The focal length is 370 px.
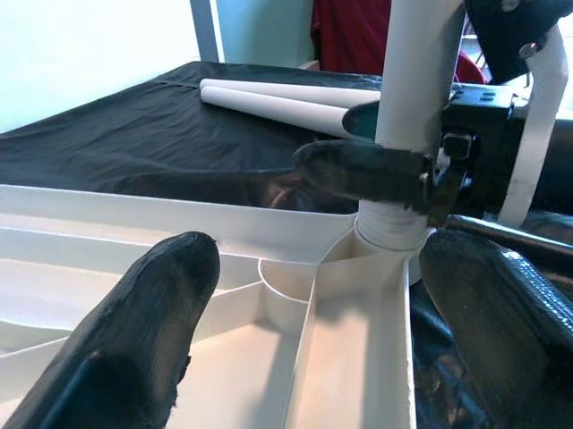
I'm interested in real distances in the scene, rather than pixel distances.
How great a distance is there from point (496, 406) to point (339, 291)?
156 mm

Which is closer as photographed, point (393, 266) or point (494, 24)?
point (494, 24)

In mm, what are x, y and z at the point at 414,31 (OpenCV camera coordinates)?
(52, -76, 153)

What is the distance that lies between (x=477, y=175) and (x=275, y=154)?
0.286m

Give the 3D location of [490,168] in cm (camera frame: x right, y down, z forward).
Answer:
(8.5, -1.9, 15.7)

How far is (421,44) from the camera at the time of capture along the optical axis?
15.4 centimetres

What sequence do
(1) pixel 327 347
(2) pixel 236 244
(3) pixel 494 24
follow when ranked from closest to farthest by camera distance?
(3) pixel 494 24 < (1) pixel 327 347 < (2) pixel 236 244

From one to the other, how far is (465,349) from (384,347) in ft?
0.396

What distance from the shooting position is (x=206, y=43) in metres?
0.866

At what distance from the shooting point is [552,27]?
130mm

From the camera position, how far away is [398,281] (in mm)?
220

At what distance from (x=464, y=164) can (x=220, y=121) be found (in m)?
0.418

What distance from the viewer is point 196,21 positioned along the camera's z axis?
85.3 centimetres

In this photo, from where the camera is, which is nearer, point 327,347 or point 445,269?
point 445,269

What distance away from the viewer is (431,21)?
5.82 inches

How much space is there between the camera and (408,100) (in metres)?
0.166

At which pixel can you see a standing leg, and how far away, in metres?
[407, 116], 0.170 metres

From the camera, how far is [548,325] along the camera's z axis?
0.196 ft
